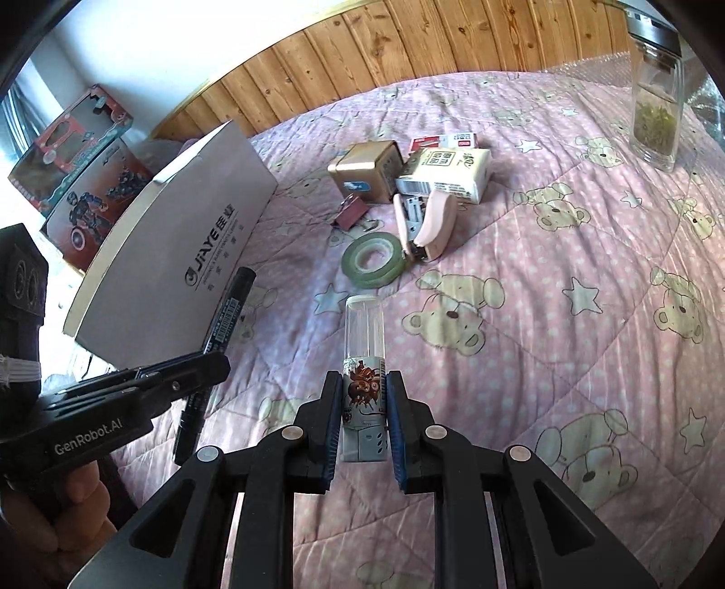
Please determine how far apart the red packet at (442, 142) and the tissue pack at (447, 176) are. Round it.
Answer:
I'd say 3 inches.
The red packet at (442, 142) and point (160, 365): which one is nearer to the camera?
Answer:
Point (160, 365) is in front.
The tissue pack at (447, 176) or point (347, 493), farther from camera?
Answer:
The tissue pack at (447, 176), by depth.
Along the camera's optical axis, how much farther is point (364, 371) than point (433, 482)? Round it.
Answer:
Looks like 2 inches.
